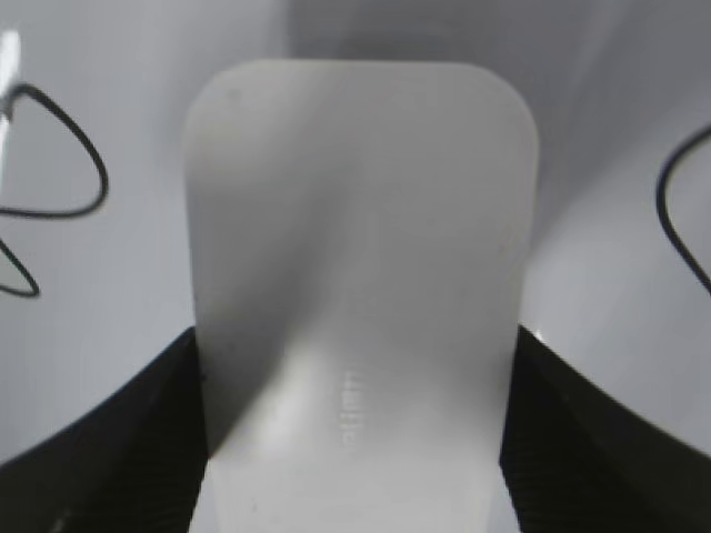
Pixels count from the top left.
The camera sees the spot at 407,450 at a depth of 11.6 cm.
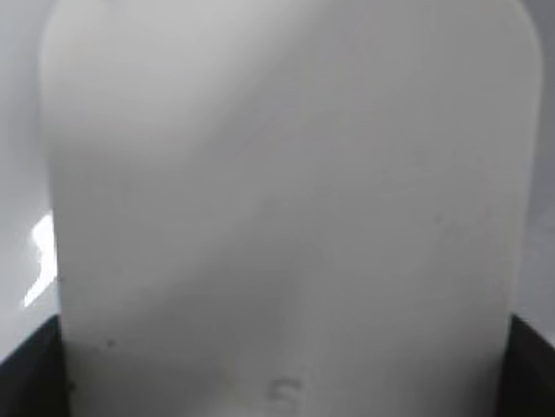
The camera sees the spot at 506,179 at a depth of 9.9 cm.
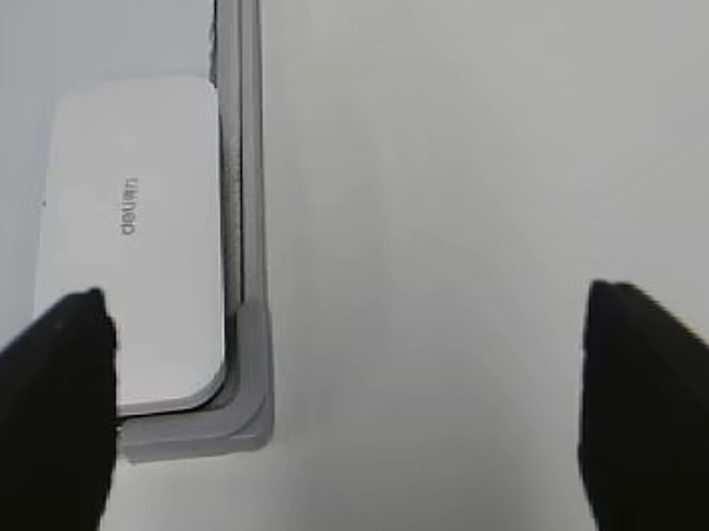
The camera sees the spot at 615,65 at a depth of 42.5 cm.
